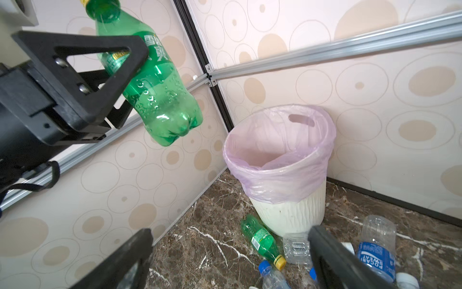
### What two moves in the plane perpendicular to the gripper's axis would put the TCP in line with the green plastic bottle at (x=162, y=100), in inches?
It's 2.6 inches left and 2.0 inches up.

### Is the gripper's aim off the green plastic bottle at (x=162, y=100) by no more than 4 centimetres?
No

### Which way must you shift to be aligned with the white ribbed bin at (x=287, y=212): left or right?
Right for the white ribbed bin at (x=287, y=212).

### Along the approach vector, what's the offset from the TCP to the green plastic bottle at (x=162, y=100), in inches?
Roughly 4.0 inches ahead of the tips.

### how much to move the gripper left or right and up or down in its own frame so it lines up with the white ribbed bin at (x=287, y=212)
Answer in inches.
Go 5.7 inches right and 9.4 inches down.

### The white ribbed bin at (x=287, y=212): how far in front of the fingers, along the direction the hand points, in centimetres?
22.4 centimetres from the fingertips.

